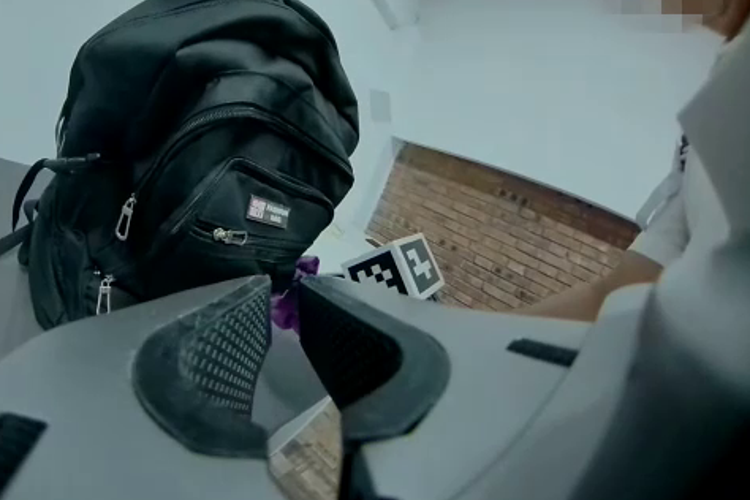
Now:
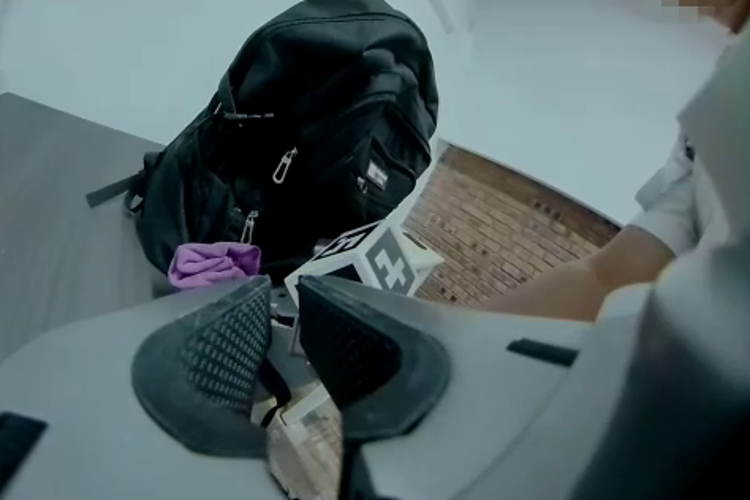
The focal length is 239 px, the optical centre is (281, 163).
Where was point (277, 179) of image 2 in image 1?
[121, 235]
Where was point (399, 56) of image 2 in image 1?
[272, 48]
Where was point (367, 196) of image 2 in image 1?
[255, 244]
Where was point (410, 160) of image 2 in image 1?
[322, 183]
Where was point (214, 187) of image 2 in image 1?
[68, 246]
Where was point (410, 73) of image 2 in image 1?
[295, 70]
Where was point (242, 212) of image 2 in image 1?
[99, 276]
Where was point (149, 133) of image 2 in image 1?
hidden
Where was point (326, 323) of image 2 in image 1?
on the gripper
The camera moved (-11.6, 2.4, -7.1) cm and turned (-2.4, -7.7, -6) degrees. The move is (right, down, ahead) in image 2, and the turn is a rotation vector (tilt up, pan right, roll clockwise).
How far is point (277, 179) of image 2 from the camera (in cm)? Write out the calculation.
Match in image 1: (121, 235)
Lens distortion: too large to triangulate
Estimated depth ≈ 28.4 cm
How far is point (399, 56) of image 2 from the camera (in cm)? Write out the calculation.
Match in image 1: (272, 48)
Lens distortion: too large to triangulate
Estimated depth ≈ 26.0 cm
